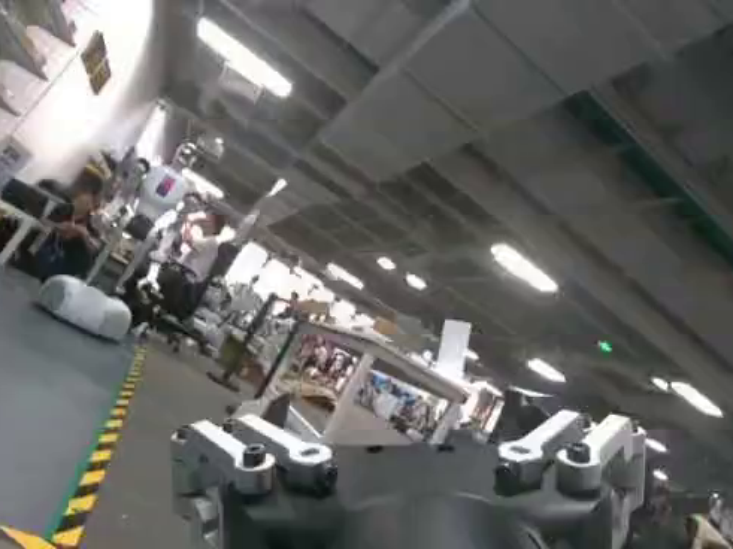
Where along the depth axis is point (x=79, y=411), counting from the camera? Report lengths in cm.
Approximately 196.3 centimeters.
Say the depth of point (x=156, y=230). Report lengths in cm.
Close to 415.3 centimeters.
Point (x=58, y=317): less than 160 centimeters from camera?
no
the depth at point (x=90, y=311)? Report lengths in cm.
Estimated at 381.9 centimeters.
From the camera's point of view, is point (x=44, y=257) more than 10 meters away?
no
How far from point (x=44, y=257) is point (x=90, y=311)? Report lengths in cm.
About 215.3 centimeters, straight-line.
